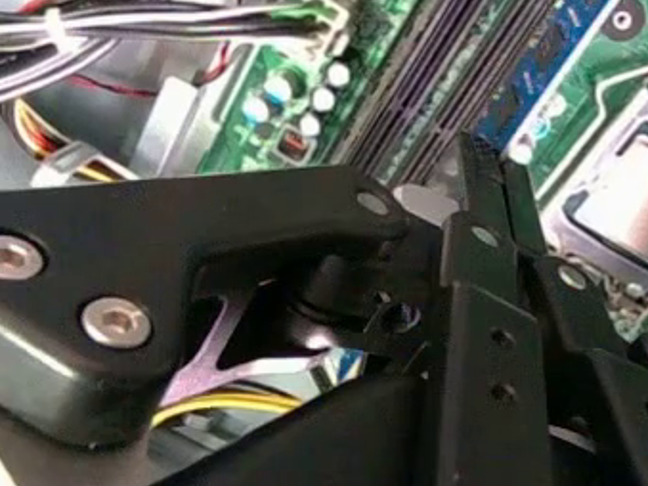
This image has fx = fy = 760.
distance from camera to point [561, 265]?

Estimated at 5.2 in.

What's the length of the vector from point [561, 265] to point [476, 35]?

About 3.5 in, straight-line.

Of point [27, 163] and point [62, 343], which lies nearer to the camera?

The nearer one is point [62, 343].

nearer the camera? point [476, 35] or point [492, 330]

Point [492, 330] is nearer the lens.

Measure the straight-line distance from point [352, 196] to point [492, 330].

Around 1.4 in, point to point.

